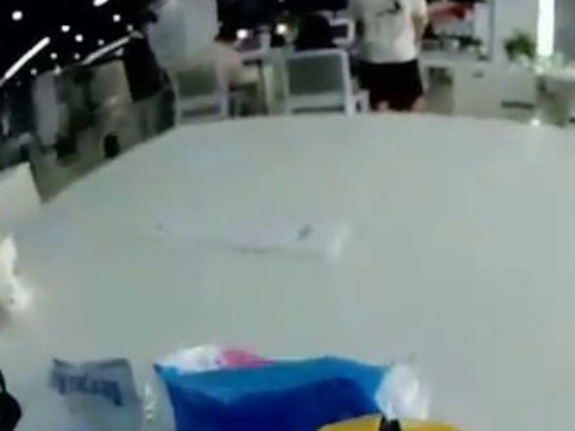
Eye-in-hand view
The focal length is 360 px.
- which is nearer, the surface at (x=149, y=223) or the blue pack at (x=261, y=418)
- The closer one is the blue pack at (x=261, y=418).
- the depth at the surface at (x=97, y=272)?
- About 14.4 inches.
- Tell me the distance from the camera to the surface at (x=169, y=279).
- Roughly 12.8 inches from the viewpoint.
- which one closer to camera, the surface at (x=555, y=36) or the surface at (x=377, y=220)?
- The surface at (x=377, y=220) is the nearer one.
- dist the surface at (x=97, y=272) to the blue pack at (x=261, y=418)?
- About 12.3 inches, straight-line.
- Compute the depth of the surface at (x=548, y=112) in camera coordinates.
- Depth: 91.6 inches.
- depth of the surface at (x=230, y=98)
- Roughly 118.8 inches.
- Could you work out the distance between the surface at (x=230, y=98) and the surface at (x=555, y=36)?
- roughly 199.5 inches
